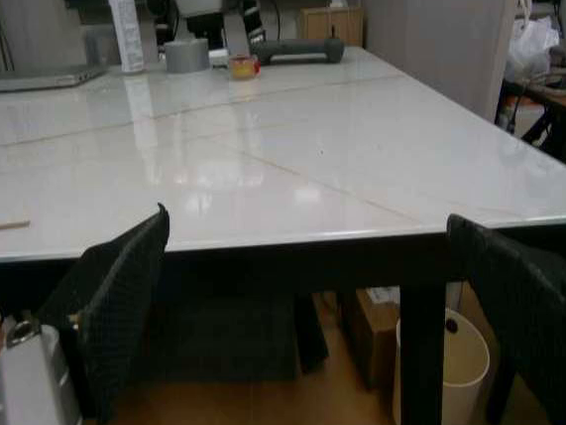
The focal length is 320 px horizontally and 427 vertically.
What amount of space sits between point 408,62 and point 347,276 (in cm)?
99.9

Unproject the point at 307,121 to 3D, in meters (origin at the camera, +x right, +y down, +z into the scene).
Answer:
(0.032, -0.089, 0.421)

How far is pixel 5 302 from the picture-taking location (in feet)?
0.793

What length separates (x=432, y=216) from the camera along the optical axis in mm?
239

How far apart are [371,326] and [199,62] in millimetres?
752

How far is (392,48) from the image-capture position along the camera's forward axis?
1.189 meters

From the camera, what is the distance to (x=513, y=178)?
278 millimetres

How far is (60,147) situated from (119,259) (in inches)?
15.87

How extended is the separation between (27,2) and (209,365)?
100.38 inches

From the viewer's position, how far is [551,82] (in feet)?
2.588

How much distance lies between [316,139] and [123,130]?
272 mm

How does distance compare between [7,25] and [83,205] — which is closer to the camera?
[83,205]

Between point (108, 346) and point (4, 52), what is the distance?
3.077 meters

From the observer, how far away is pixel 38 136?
441 millimetres

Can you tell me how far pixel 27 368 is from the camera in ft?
0.196

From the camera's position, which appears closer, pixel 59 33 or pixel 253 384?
pixel 253 384

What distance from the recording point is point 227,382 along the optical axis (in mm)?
1114

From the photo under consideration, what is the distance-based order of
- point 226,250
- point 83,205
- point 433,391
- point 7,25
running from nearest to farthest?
point 226,250
point 83,205
point 433,391
point 7,25

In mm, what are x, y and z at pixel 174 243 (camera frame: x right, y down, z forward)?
(-79, 17, 231)

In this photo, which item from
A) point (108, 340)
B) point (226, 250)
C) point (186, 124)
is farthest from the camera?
point (186, 124)

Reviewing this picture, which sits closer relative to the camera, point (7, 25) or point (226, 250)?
point (226, 250)

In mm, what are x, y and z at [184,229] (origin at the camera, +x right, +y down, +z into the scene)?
(-75, 10, 243)

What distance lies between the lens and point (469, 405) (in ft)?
2.758
